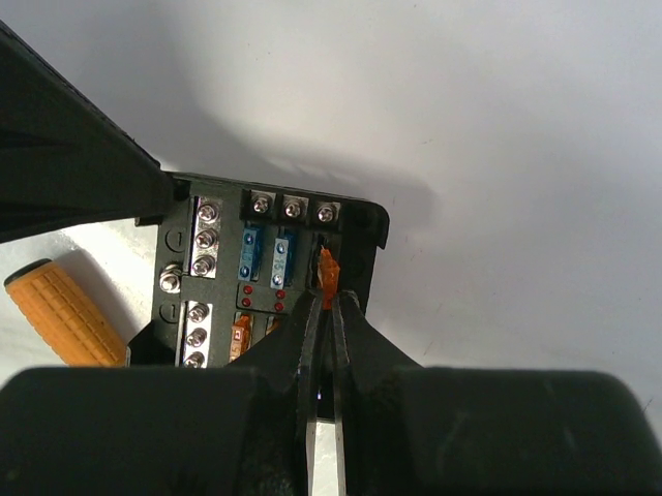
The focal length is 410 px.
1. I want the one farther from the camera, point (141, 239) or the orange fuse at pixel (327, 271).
Point (141, 239).
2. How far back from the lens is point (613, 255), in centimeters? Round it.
18 centimeters.
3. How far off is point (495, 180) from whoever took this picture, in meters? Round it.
0.17 meters.
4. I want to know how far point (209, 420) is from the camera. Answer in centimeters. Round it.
3 centimeters.
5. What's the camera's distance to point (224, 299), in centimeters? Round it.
16 centimeters.
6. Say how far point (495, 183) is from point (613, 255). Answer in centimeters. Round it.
6 centimeters.
